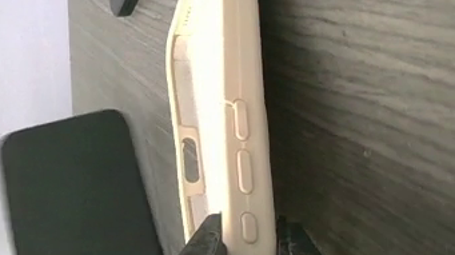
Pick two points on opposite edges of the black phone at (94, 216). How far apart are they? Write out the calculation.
Physical size ≈ 7.2 cm
Endpoints: (13, 237), (149, 203)
Size in pixels = √((149 − 13)² + (237 − 203)²) = 140 px
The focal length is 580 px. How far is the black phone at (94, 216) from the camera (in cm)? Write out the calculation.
Depth = focal length × physical size ÷ size in pixels = 580 × 7.2 ÷ 140 = 29.8 cm
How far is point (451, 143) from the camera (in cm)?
11.9
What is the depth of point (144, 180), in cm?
32.2
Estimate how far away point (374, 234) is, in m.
0.145
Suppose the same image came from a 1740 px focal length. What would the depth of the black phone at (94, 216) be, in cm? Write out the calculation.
Depth = focal length × physical size ÷ size in pixels = 1740 × 7.2 ÷ 140 = 89.5 cm
